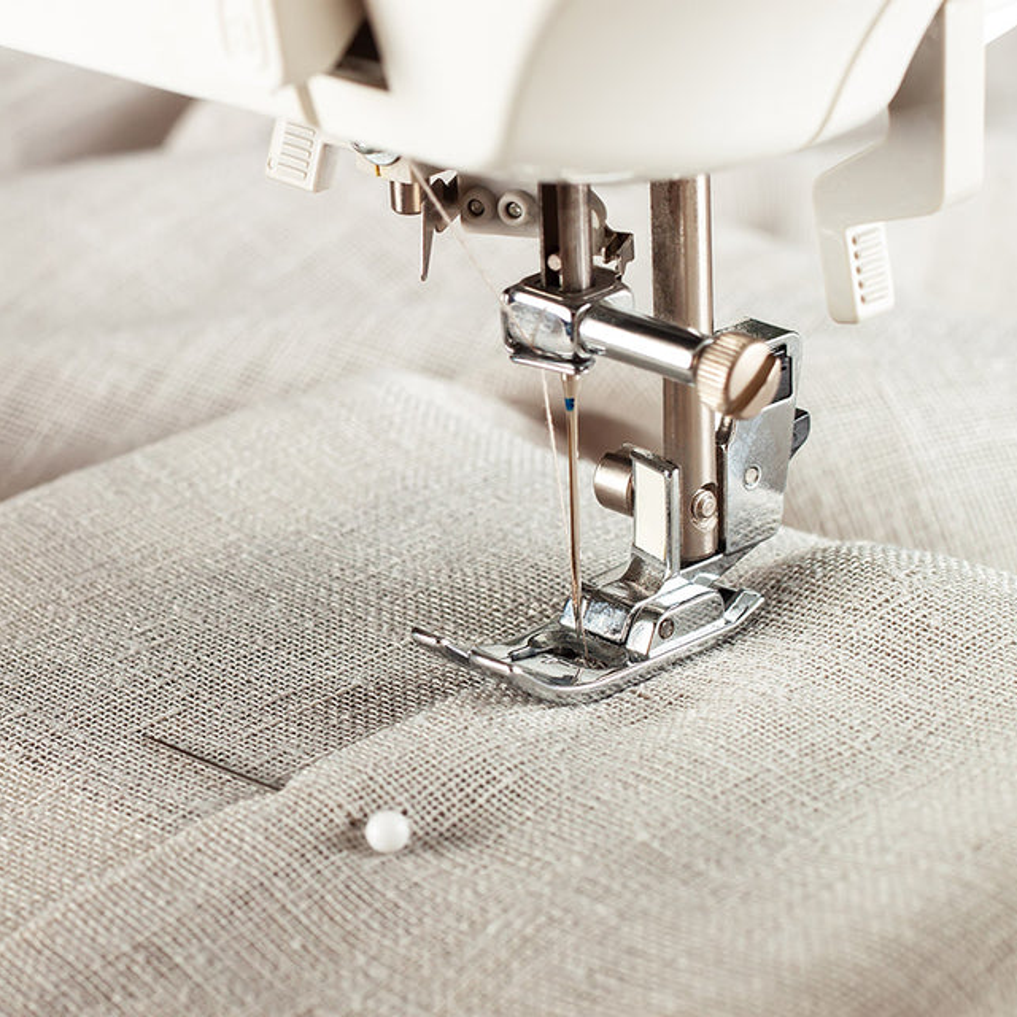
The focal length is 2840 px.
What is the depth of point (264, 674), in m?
0.302
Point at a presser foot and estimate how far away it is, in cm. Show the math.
Position in the image: (655, 563)
Edges: (537, 696), (798, 337)
Size in the image = sqrt((798 - 537)^2 + (696 - 337)^2) = 444 px
Real size ≈ 4.6 cm
Depth = focal length * real size / size in the image = 2840 * 4.6 / 444 = 29.4 cm
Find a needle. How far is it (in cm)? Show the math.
Position in the image: (572, 499)
Edges: (569, 375), (579, 630)
Size in the image = sqrt((579 - 569)^2 + (630 - 375)^2) = 255 px
Real size ≈ 2.6 cm
Depth = focal length * real size / size in the image = 2840 * 2.6 / 255 = 29.0 cm
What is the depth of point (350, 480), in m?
0.341
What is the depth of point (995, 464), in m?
0.351
